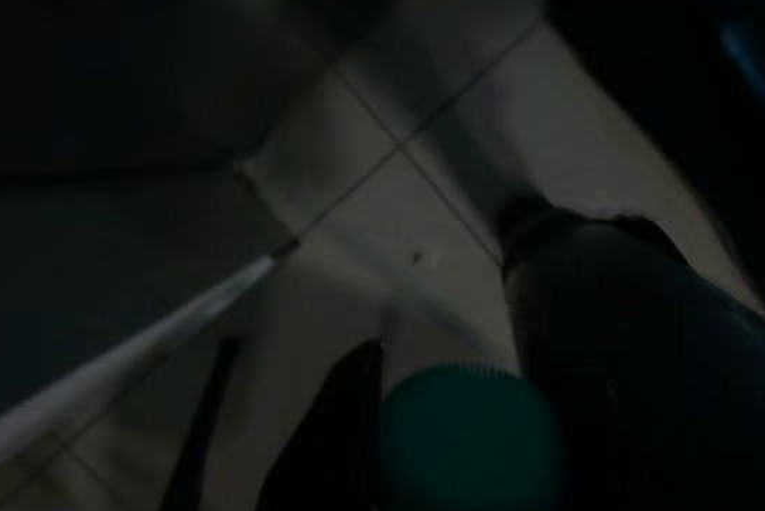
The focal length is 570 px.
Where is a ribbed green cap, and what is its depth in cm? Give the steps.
Pixel: (468, 452)
Edges: (378, 470), (561, 473)
Size in the image = sqrt((561 - 378)**2 + (473 - 470)**2) = 183 px
True size ~ 2.6 cm
Distance from the camera = focal length * true size / size in the image = 570 * 2.6 / 183 = 8.1 cm
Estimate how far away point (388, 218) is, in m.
0.641
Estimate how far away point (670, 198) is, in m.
0.603
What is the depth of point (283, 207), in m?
0.644
